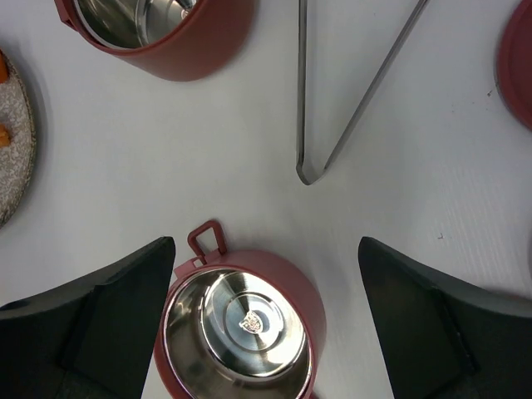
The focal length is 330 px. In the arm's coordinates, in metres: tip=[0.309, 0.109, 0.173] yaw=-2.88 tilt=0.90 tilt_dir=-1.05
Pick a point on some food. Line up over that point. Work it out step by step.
Food: pixel (4, 136)
Going straight down, the gripper lands at: (321, 221)
Error right in the image ≈ -0.378 m
Error up in the image ≈ 0.100 m
Image right, in the arm's axes = (cos(yaw), sin(yaw)) = (cos(-2.88), sin(-2.88)) = (-0.966, -0.259)
Image up, in the arm's axes = (-sin(yaw), cos(yaw)) = (0.259, -0.966)
Move = error right × image right + error up × image up = -0.378 × (-0.966, -0.259) + 0.100 × (0.259, -0.966) = (0.391, 0.001) m
Goal = tip + move = (0.309, 0.109) + (0.391, 0.001) = (0.700, 0.110) m
Distance to move = √(0.391² + 0.001²) = 0.391 m
Lined up before moving (within 0.02 m)? 0.391 ≥ 0.02, so no
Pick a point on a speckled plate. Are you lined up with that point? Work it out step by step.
Speckled plate: pixel (17, 157)
Going straight down, the gripper lands at: (321, 221)
Error right in the image ≈ -0.373 m
Error up in the image ≈ 0.076 m
Image right, in the arm's axes = (cos(yaw), sin(yaw)) = (cos(-2.88), sin(-2.88)) = (-0.966, -0.259)
Image up, in the arm's axes = (-sin(yaw), cos(yaw)) = (0.259, -0.966)
Move = error right × image right + error up × image up = -0.373 × (-0.966, -0.259) + 0.076 × (0.259, -0.966) = (0.380, 0.023) m
Goal = tip + move = (0.309, 0.109) + (0.380, 0.023) = (0.689, 0.132) m
Distance to move = √(0.380² + 0.023²) = 0.381 m
Lined up (within 0.02 m)? 0.381 ≥ 0.02, so no
